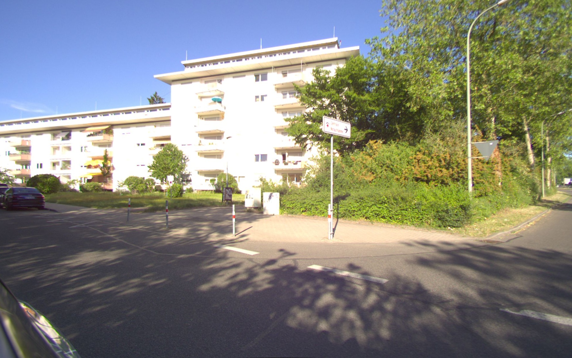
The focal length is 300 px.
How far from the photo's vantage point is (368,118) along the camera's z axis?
21.9 metres

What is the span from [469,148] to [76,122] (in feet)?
214

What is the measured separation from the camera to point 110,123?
54421 mm

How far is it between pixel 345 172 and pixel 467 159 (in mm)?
5802

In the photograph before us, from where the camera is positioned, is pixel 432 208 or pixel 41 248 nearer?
pixel 41 248

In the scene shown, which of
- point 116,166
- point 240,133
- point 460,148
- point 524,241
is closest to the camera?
point 524,241

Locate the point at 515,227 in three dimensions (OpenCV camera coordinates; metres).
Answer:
(8.54, 1.75, 10.86)

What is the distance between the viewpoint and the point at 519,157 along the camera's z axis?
21979 millimetres

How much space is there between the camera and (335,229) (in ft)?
35.0

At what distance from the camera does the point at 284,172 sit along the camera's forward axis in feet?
127

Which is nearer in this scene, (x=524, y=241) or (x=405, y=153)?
(x=524, y=241)

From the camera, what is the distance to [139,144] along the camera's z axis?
50.6 metres

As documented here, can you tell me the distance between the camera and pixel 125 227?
12.3 metres

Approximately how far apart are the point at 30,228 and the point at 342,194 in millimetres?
13536

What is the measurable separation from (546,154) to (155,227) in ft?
139

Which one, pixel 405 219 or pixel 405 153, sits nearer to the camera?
pixel 405 219

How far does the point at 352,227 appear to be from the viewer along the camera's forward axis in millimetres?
11181

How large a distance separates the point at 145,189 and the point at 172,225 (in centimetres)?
4155

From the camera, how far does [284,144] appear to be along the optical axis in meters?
39.0

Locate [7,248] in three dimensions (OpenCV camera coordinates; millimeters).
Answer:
(-7234, 1803, 7829)

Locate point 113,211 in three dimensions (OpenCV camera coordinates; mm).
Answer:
(-11006, 2158, 19486)

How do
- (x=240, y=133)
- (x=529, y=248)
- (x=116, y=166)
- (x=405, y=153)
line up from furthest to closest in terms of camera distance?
(x=116, y=166), (x=240, y=133), (x=405, y=153), (x=529, y=248)

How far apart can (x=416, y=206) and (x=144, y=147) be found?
160 feet
